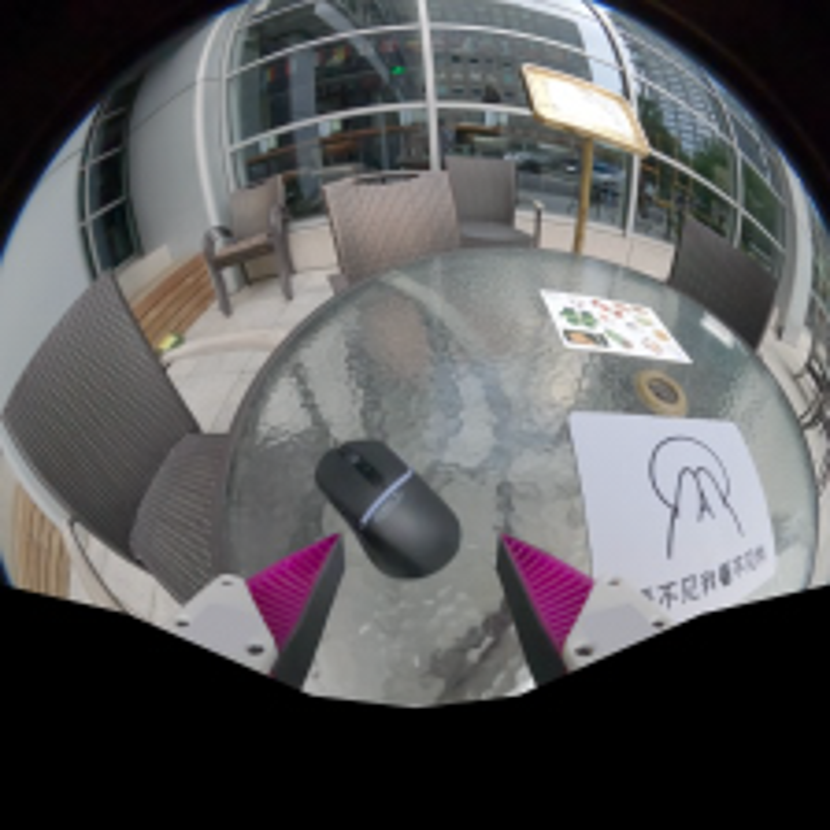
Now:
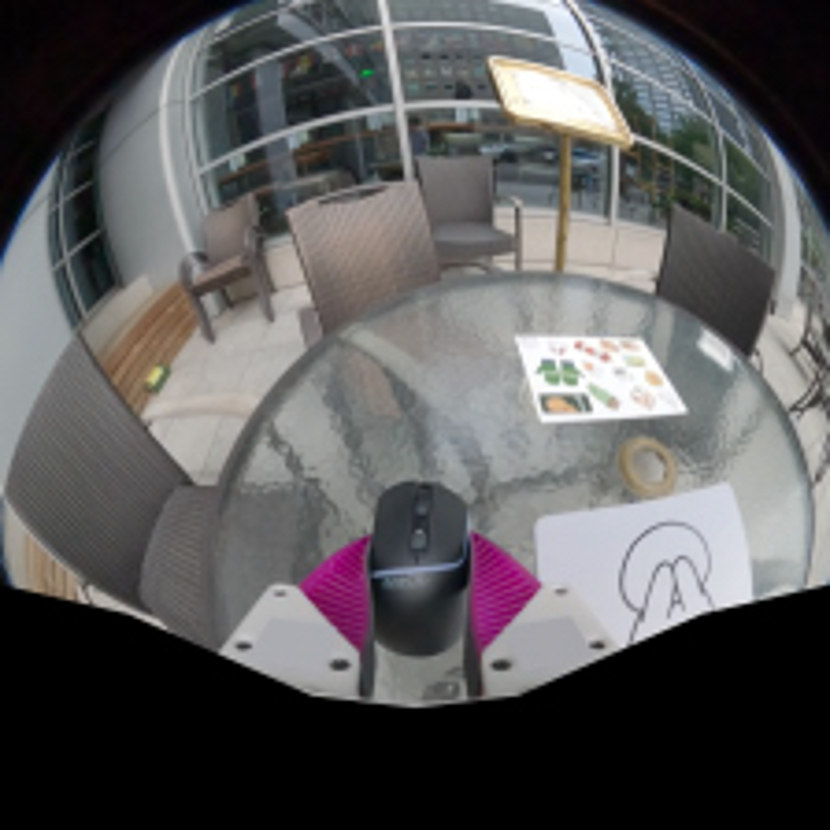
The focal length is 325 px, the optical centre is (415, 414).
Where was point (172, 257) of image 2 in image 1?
[195, 229]
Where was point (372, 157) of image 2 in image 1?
[398, 153]
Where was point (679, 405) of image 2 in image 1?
[684, 356]
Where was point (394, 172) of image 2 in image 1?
[421, 167]
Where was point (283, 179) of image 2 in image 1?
[310, 166]
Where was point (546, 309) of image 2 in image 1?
[567, 279]
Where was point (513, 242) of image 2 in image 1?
[531, 242]
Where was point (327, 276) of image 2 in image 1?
[356, 249]
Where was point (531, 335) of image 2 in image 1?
[554, 291]
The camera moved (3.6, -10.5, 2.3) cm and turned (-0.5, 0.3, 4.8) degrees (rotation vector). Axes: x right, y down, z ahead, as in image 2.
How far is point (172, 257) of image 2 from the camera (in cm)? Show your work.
In image 1: (195, 229)
Lens distortion: too large to triangulate
Estimated depth ≈ 190.7 cm
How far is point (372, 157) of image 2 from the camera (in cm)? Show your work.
In image 1: (398, 153)
Lens distortion: too large to triangulate
Estimated depth ≈ 196.9 cm
